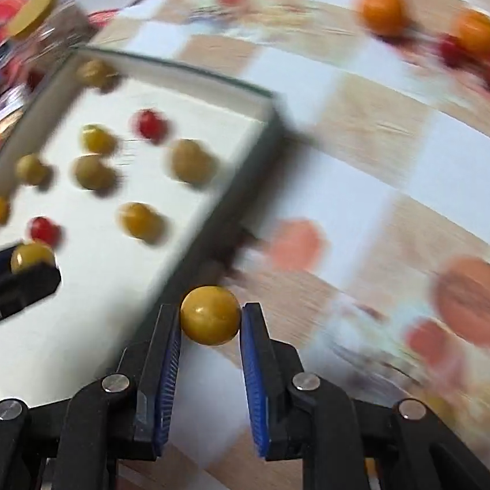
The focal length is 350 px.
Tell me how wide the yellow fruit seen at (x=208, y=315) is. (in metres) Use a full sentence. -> From the image, the width of the yellow fruit seen at (x=208, y=315) is estimated at 0.021 metres.
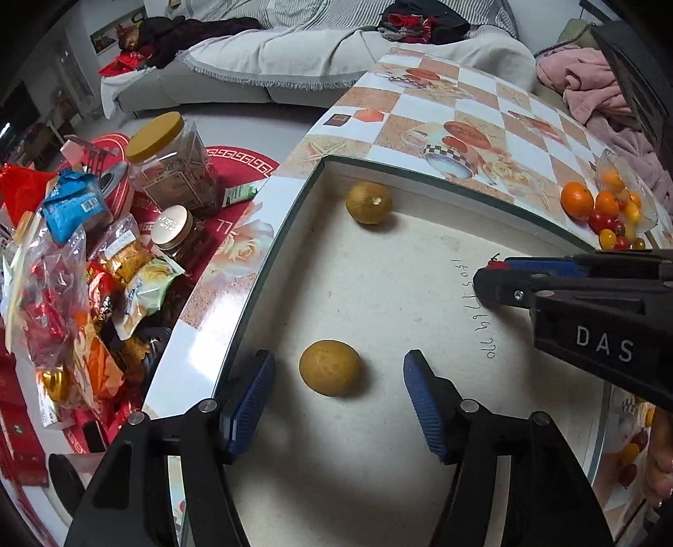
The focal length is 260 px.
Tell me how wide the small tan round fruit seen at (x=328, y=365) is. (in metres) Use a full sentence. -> From the image, the width of the small tan round fruit seen at (x=328, y=365) is estimated at 0.025 metres.
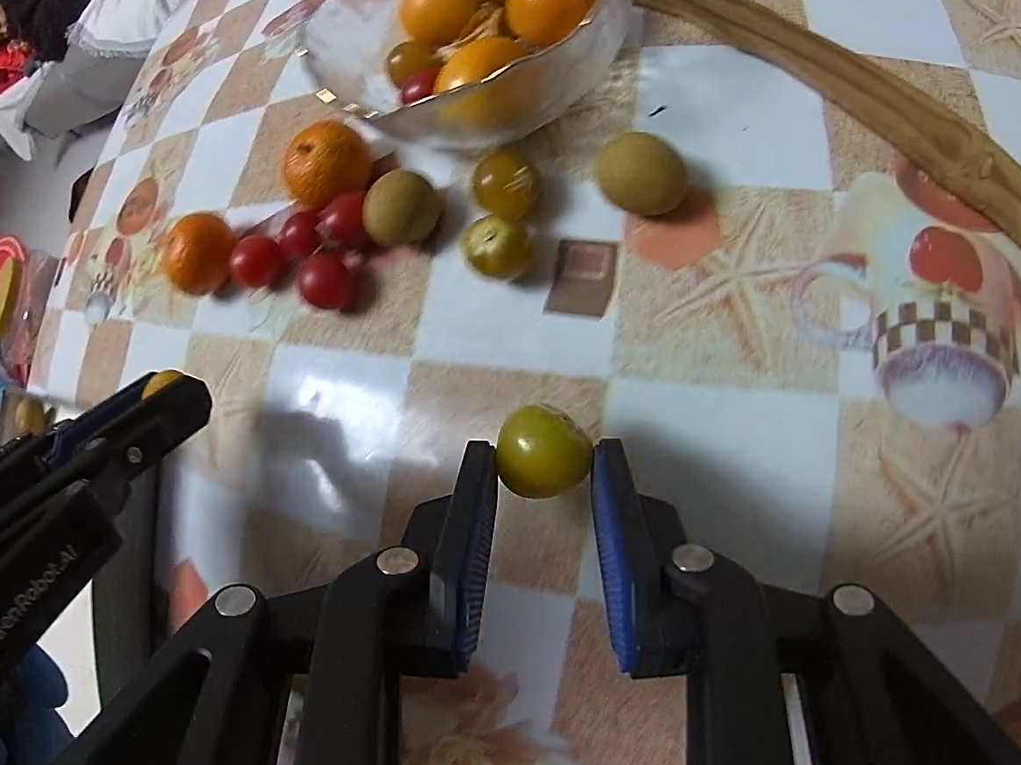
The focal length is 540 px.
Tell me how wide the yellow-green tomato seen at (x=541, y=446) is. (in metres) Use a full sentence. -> From the image, the width of the yellow-green tomato seen at (x=541, y=446) is estimated at 0.022 metres.
